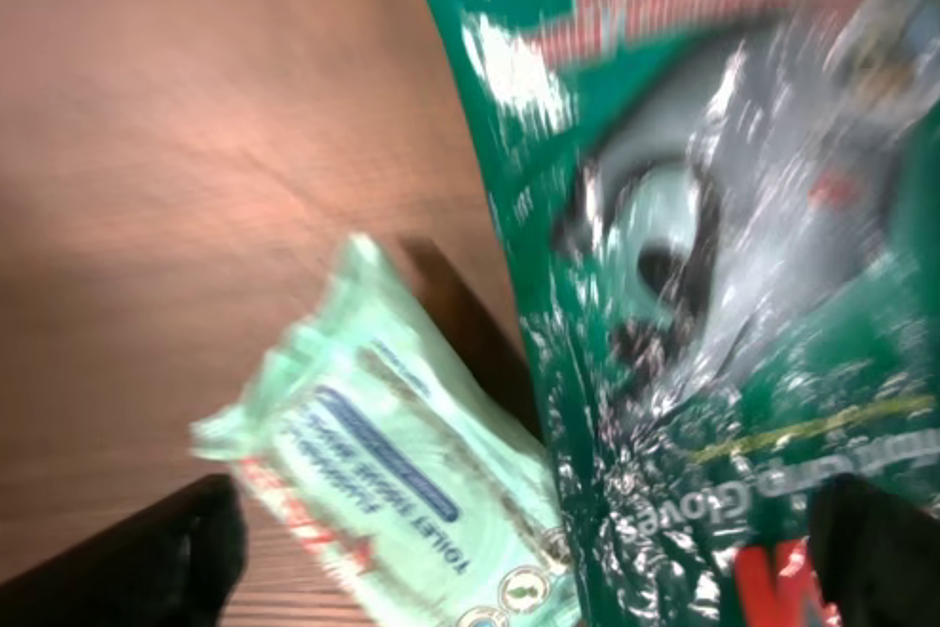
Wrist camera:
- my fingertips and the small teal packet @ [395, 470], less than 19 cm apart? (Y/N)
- Y
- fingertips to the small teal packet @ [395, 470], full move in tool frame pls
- left 3.6 cm; down 4.2 cm; forward 5.4 cm
